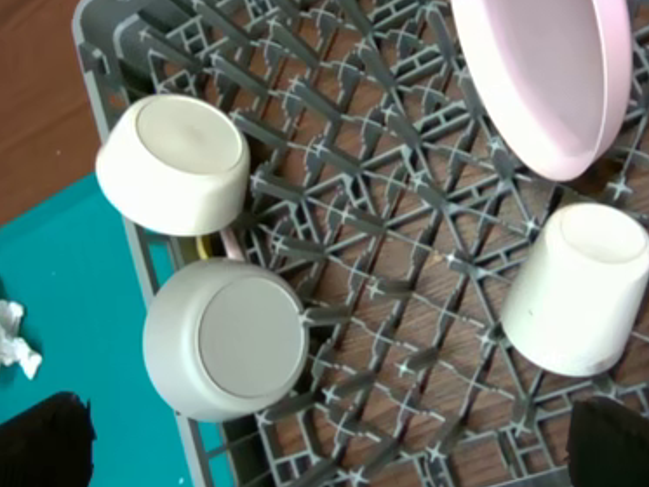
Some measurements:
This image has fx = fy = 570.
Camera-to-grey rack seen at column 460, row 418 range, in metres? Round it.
0.40 m
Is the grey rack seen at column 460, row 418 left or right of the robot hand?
right
